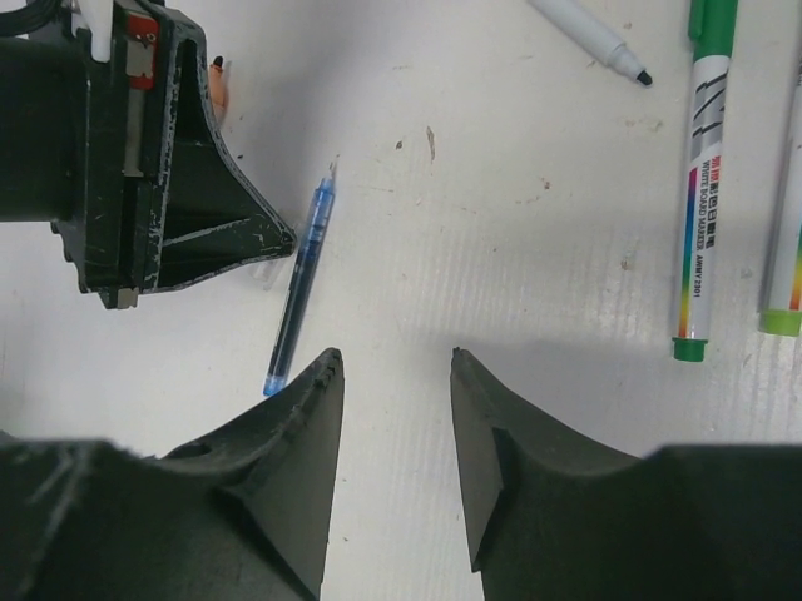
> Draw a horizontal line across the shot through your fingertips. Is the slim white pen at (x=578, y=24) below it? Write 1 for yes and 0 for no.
0
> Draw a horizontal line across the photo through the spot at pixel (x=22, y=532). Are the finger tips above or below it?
above
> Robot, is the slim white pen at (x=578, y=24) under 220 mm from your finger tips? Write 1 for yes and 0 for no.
1
